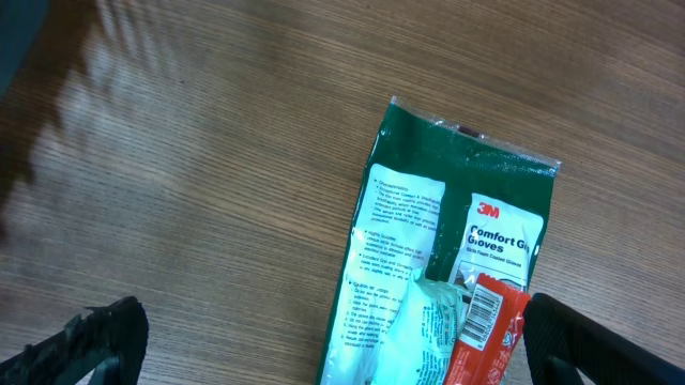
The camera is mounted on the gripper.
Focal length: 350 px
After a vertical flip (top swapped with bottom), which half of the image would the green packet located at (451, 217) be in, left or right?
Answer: right
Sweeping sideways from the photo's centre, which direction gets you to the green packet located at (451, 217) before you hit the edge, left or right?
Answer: right
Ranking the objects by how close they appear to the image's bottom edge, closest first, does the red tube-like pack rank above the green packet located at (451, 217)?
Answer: yes
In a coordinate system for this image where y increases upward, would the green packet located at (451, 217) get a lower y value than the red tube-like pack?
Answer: no
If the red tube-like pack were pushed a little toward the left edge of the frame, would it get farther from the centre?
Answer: no
